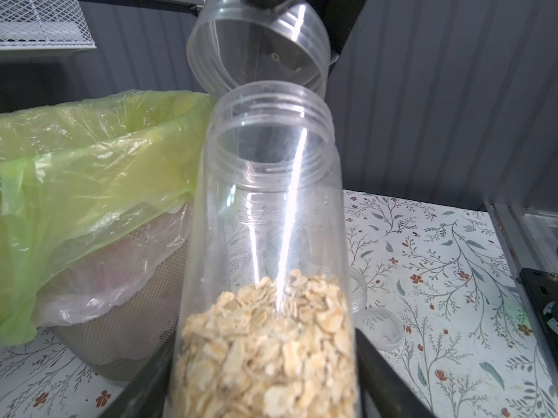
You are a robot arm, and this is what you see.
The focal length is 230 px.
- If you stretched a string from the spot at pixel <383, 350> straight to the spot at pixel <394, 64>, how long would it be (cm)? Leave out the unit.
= 52.2
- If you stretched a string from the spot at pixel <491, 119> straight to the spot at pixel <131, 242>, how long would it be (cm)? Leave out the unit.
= 66.8
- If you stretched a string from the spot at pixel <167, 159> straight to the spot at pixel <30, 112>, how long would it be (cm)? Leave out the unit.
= 25.6
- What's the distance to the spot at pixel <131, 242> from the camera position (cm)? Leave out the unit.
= 18.1
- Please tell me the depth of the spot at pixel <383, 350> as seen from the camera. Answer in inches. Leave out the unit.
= 12.5
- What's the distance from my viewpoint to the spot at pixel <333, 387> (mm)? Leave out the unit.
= 62
